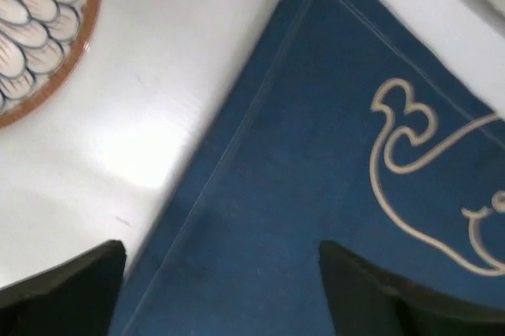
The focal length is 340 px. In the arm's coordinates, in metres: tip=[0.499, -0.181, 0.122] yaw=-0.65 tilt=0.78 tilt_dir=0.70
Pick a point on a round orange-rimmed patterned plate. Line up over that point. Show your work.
Round orange-rimmed patterned plate: pixel (20, 46)
Where the gripper would land: (196, 214)
Offset right in the picture ~ -0.108 m
Offset up in the picture ~ 0.110 m
Picture right, in the arm's axes = (cos(yaw), sin(yaw)) = (cos(-0.65), sin(-0.65)) = (0.796, -0.605)
Picture up, in the arm's axes = (-sin(yaw), cos(yaw)) = (0.605, 0.796)
Move = offset right * picture right + offset up * picture up = -0.108 * (0.796, -0.605) + 0.110 * (0.605, 0.796) = (-0.019, 0.153) m
New position = tip + move = (0.499, -0.181) + (-0.019, 0.153) = (0.480, -0.028) m
Length of the move = sqrt((-0.019)**2 + 0.153**2) = 0.154 m
Lined up to begin with (within 0.02 m)? 0.154 >= 0.02, so no
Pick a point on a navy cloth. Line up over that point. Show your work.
Navy cloth: pixel (222, 327)
Where the gripper would land: (196, 214)
Offset right in the picture ~ 0.020 m
Offset up in the picture ~ -0.092 m
Picture right, in the arm's axes = (cos(yaw), sin(yaw)) = (cos(-0.65), sin(-0.65)) = (0.796, -0.605)
Picture up, in the arm's axes = (-sin(yaw), cos(yaw)) = (0.605, 0.796)
Move = offset right * picture right + offset up * picture up = 0.020 * (0.796, -0.605) + (-0.092) * (0.605, 0.796) = (-0.040, -0.085) m
New position = tip + move = (0.499, -0.181) + (-0.040, -0.085) = (0.459, -0.266) m
Length of the move = sqrt((-0.040)**2 + (-0.085)**2) = 0.094 m
Lined up to begin with (within 0.02 m)? 0.094 >= 0.02, so no
